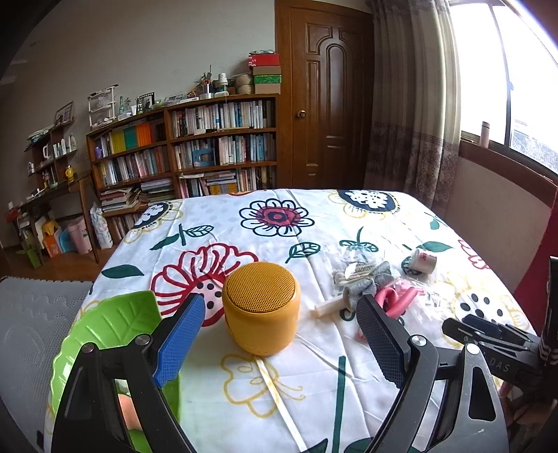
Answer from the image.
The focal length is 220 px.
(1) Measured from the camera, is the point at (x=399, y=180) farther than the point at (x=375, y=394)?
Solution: yes
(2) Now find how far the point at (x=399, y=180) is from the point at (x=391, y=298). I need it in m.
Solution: Approximately 1.468 meters.
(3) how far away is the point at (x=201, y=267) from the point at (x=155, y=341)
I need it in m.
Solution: Straight line: 0.252 meters.
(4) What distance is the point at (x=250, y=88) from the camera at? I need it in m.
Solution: Estimated at 1.274 meters.
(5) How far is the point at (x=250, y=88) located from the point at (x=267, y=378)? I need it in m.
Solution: Estimated: 1.644 meters.
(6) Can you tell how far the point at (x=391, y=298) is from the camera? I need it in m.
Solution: It's roughly 0.242 meters from the lens.
